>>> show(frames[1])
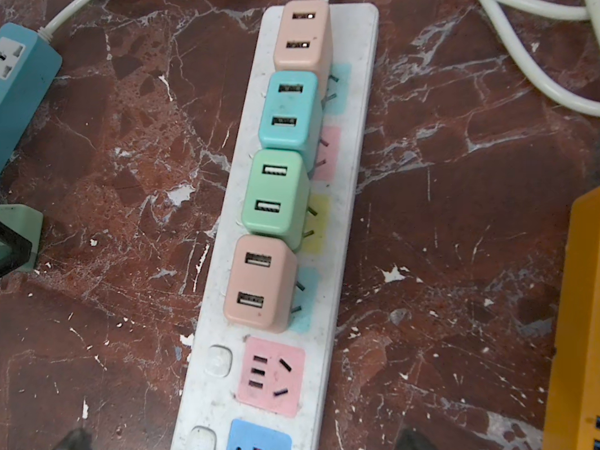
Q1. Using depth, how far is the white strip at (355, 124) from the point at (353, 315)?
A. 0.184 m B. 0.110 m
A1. B

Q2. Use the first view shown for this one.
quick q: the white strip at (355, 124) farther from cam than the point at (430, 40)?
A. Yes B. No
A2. B

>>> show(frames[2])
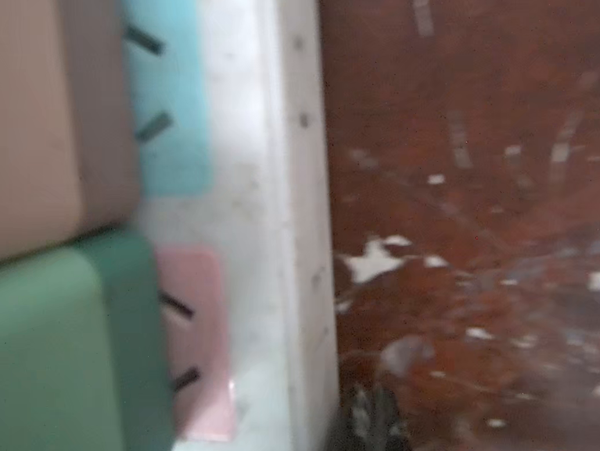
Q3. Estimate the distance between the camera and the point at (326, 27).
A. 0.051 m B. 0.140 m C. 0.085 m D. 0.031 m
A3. C

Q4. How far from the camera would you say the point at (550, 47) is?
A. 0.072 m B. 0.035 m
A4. A

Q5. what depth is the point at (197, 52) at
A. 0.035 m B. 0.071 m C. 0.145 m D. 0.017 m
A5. B

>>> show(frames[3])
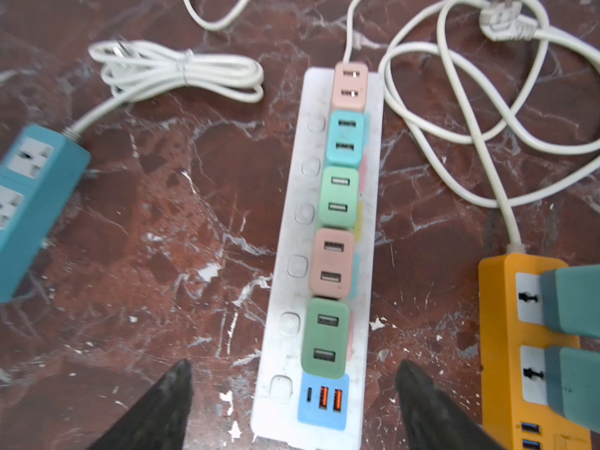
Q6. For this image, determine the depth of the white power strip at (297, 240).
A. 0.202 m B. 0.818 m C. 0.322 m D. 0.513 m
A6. A

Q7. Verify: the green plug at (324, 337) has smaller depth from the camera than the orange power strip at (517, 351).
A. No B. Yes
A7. B

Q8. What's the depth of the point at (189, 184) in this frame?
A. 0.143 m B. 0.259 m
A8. B

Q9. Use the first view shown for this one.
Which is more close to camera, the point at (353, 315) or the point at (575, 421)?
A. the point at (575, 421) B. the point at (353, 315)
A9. A

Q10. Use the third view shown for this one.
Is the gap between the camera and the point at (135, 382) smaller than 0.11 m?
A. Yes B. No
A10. B

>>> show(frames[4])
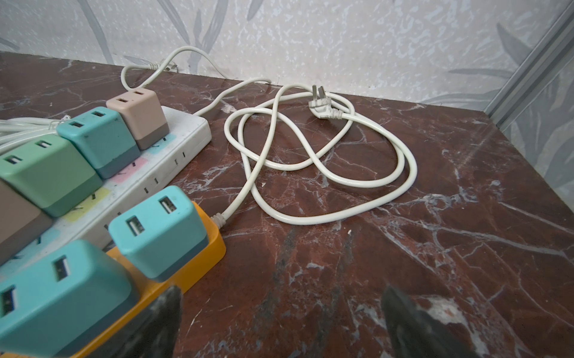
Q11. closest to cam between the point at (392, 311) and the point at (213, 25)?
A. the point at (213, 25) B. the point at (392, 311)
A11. B

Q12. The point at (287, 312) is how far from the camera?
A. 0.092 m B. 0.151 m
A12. B

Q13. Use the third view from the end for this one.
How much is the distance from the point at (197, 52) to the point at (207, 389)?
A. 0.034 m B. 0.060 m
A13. B

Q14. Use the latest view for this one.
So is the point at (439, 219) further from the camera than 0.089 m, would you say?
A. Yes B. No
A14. A

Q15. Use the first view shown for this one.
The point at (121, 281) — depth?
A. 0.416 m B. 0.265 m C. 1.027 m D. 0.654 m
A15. B

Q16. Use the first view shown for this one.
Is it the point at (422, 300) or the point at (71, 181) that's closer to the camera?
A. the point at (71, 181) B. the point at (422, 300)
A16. B

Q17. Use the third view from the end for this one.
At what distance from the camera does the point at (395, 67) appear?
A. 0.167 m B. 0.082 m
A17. B

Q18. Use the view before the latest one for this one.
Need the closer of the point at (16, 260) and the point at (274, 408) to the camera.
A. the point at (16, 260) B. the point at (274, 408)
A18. B

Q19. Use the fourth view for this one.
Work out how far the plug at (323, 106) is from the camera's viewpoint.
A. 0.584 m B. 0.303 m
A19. B

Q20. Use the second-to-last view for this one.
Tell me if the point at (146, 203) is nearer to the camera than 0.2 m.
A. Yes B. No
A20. B

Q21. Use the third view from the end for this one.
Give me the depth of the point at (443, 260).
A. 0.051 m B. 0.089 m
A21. B

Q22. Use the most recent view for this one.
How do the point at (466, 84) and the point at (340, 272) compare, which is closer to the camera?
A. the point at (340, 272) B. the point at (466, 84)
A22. A

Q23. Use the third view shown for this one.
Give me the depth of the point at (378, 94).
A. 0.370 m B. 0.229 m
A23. B

